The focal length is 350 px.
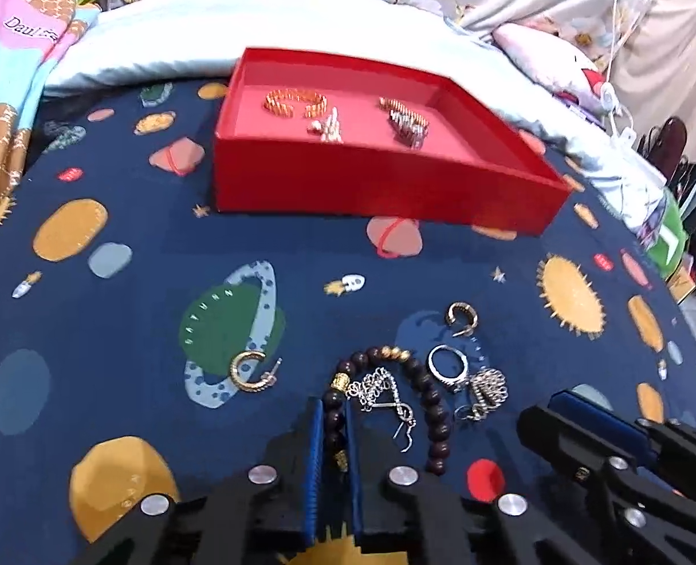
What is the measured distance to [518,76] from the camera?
77.2 centimetres

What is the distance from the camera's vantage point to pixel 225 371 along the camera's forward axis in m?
0.134

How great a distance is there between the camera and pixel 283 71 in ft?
1.083

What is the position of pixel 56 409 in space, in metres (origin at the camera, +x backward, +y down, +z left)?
(-0.101, 0.049, 0.120)

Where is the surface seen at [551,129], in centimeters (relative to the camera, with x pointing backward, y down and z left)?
(-44.0, -24.1, -31.2)

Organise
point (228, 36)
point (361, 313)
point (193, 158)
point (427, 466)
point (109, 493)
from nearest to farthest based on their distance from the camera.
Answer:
1. point (109, 493)
2. point (427, 466)
3. point (361, 313)
4. point (193, 158)
5. point (228, 36)

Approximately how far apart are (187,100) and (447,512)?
379 millimetres

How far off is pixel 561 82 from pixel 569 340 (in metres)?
0.966

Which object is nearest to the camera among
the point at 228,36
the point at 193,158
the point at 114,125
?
the point at 193,158

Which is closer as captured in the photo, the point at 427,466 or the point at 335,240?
the point at 427,466

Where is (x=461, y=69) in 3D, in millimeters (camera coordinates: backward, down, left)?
(-523, -383, -204)

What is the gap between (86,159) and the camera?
21.1 centimetres

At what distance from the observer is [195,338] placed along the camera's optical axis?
5.51 inches

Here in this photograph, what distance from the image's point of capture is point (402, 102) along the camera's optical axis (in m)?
0.380

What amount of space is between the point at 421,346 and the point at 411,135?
208 mm

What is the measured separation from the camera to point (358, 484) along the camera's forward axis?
7.3 centimetres

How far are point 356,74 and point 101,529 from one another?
432 mm

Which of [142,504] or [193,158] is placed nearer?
[142,504]

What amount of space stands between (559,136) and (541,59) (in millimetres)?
588

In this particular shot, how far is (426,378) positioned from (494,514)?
0.086 m

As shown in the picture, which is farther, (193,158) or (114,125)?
(114,125)

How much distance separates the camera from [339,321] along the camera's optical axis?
0.533 ft

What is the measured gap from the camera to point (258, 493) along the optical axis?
0.068m
